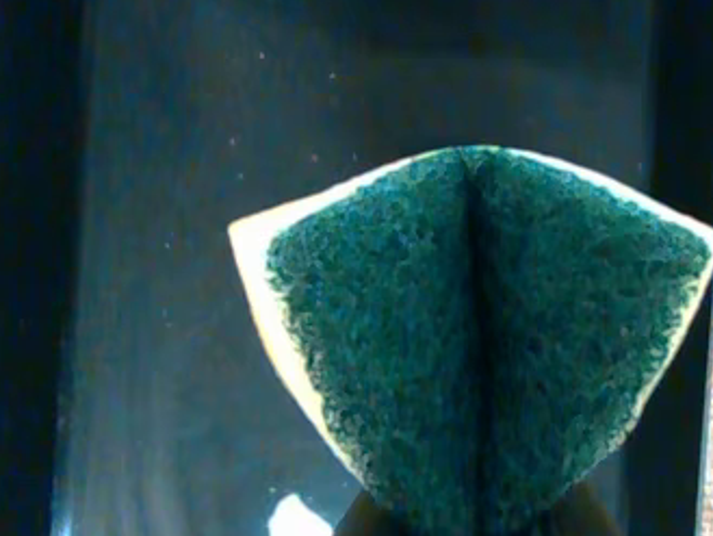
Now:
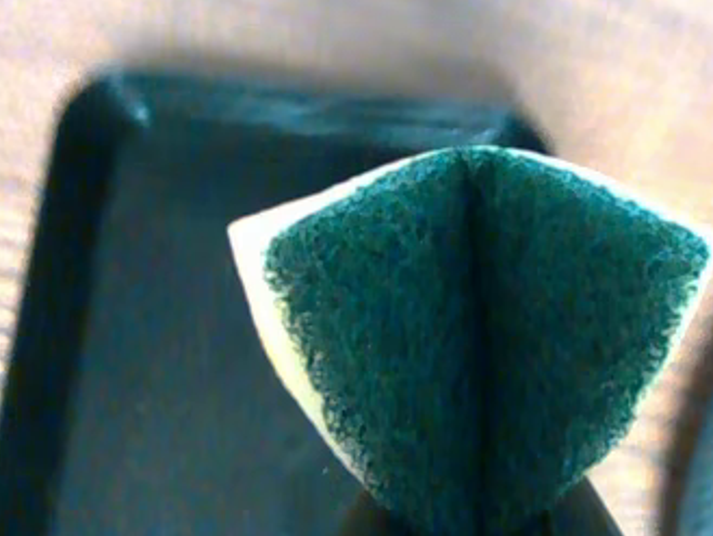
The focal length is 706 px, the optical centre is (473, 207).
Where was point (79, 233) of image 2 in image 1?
[57, 8]
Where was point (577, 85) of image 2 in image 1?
out of view
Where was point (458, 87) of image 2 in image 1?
out of view
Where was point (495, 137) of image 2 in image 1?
out of view
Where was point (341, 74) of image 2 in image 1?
out of view
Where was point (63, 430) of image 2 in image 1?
[71, 269]
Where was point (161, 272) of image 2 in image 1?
[176, 65]
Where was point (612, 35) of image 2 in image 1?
out of view
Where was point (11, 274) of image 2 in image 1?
out of view
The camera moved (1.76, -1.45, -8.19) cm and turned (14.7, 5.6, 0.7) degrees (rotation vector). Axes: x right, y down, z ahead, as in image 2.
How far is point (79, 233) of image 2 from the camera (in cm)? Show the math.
Match in image 1: (57, 8)
Lens distortion: small
Corrected for the turn = (57, 8) rotated by (-14.7, -5.6, -0.7) degrees = (-25, 193)
Parallax in x = -25 - 79 = -104 px
Pixels from centre = -25 - 473 = -498 px
Depth = (focal length * move right - pixels from centre * move ahead) / parallax = (706 * 1.76 - (-498) * (-8.19)) / (-104) = (1242.56 - 4078.62) / (-104) = -2836.06 / (-104) = 27.3 cm
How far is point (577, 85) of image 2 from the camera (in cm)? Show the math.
Match in image 1: out of view, so can't triangulate
Depth by eye: about 34.3 cm
